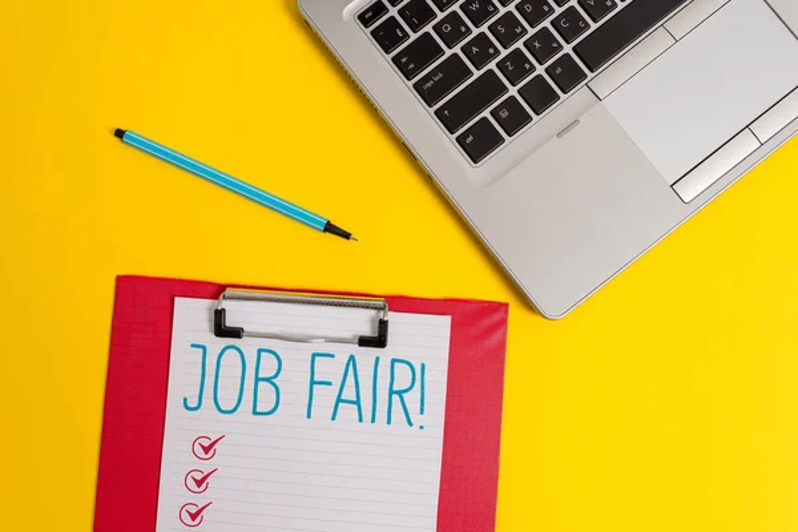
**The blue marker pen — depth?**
Roughly 70.5 cm

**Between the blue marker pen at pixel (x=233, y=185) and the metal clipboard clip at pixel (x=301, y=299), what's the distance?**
Roughly 7.8 cm

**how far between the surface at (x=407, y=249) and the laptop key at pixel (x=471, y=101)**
Roughly 9.5 cm

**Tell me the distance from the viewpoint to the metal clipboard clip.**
Roughly 69.5 cm

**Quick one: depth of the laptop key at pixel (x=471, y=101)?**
Roughly 66.9 cm

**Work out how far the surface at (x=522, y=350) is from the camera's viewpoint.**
Roughly 70.2 cm

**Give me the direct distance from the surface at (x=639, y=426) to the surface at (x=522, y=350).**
Roughly 8.1 cm

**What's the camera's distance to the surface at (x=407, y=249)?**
Roughly 70.6 cm

